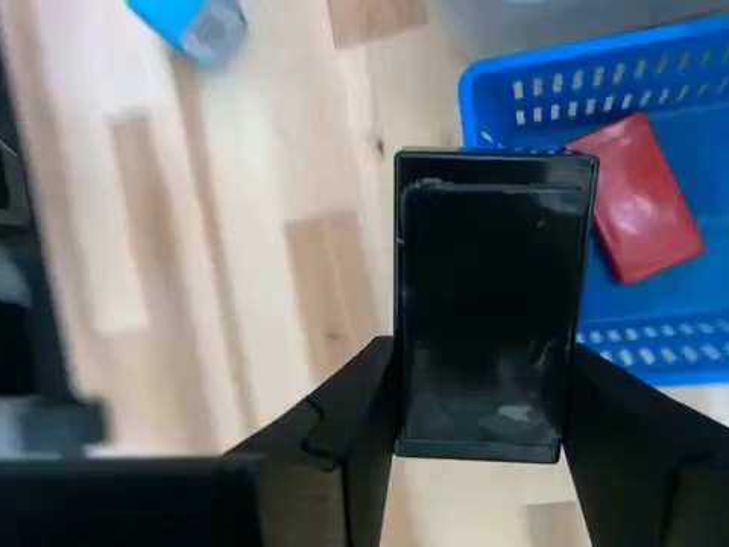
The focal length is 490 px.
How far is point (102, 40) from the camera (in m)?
0.253
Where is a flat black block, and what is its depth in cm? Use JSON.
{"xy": [494, 318], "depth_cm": 8.8}
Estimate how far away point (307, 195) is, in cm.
23.6
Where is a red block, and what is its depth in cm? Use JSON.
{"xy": [635, 193], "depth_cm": 19.1}
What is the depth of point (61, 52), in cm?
25.9
